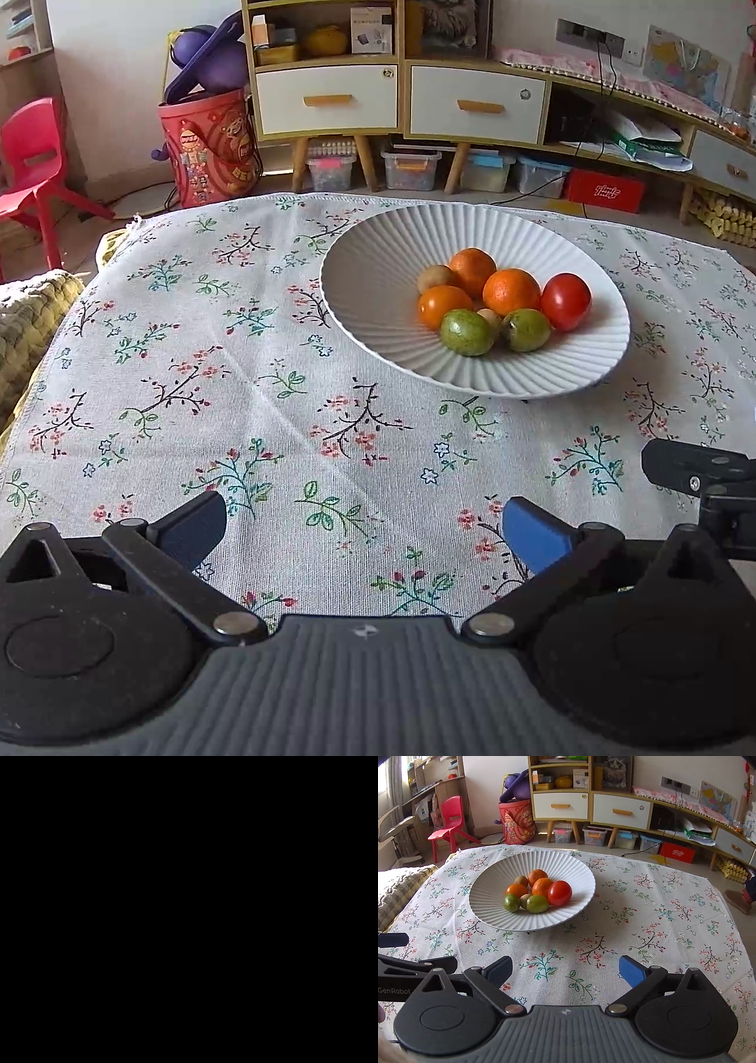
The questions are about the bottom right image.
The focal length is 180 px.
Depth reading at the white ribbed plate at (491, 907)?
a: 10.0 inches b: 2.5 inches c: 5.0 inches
a: 10.0 inches
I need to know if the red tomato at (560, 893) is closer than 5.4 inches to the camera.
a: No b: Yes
a: No
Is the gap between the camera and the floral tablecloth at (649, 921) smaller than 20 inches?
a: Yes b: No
a: Yes
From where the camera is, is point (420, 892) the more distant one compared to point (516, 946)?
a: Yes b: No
a: Yes
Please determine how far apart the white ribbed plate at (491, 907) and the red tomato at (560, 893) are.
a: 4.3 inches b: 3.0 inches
a: 4.3 inches
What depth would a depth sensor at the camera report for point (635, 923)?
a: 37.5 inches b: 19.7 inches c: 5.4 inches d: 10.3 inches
d: 10.3 inches
